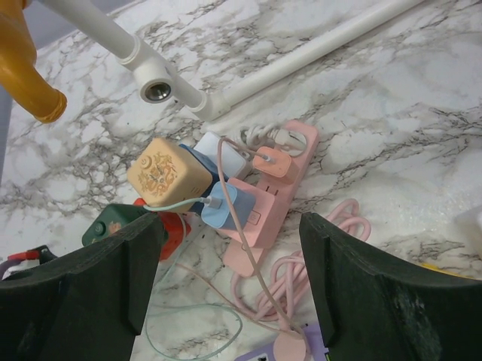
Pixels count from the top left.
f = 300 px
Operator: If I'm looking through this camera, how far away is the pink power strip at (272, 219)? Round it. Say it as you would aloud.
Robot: thirty-two centimetres
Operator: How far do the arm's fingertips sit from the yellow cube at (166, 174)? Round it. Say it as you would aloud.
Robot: fifteen centimetres
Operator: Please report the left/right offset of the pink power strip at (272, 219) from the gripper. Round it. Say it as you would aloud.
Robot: four centimetres to the right
